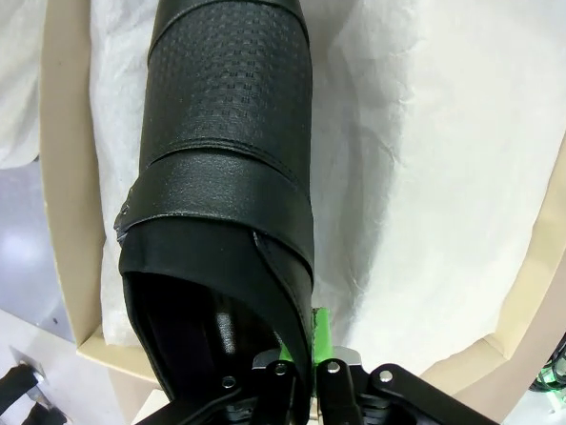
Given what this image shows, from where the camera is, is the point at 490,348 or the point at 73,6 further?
the point at 490,348

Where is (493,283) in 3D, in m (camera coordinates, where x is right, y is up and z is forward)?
(0.192, -0.063, 0.271)

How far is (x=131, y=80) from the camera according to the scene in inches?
7.36

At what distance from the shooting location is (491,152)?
18.9 cm

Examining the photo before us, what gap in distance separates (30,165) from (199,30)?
1.840 meters

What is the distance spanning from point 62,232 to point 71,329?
0.271 feet

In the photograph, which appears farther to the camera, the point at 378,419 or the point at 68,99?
the point at 68,99

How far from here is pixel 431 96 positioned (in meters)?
0.147

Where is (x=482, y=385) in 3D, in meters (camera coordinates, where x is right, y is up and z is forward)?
(0.261, -0.223, 0.357)

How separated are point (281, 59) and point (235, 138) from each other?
0.038 m

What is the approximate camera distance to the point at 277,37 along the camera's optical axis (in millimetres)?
116

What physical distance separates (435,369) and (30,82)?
52.8 centimetres

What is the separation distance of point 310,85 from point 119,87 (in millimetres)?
128

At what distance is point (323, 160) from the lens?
204 millimetres

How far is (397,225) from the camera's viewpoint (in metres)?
0.169

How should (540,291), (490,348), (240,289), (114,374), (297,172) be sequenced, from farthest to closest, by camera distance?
1. (114,374)
2. (490,348)
3. (540,291)
4. (297,172)
5. (240,289)

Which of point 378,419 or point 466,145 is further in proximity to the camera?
point 466,145

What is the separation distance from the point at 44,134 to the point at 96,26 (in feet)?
0.263

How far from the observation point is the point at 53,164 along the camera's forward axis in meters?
0.191

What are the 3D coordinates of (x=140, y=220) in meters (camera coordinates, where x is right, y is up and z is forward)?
(-0.040, -0.002, 0.092)

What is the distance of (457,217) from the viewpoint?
194mm

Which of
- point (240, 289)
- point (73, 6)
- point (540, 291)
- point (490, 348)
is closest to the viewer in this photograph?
point (240, 289)

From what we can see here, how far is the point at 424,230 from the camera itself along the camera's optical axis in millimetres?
181
